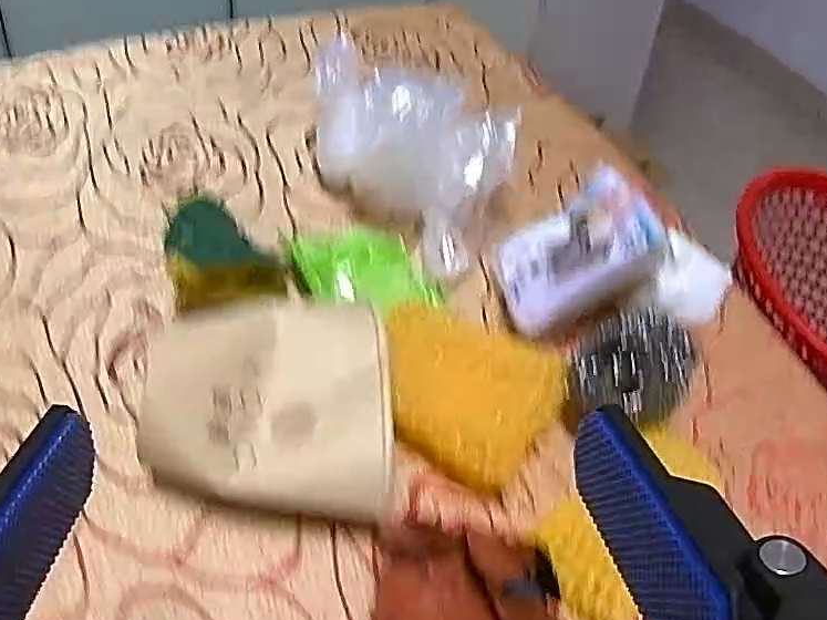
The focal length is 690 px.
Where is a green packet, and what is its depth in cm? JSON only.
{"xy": [370, 267], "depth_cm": 29.9}
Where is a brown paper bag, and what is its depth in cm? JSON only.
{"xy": [265, 402], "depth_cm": 22.4}
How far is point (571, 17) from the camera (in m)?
1.002
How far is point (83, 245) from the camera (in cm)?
32.5
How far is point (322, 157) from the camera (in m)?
0.346
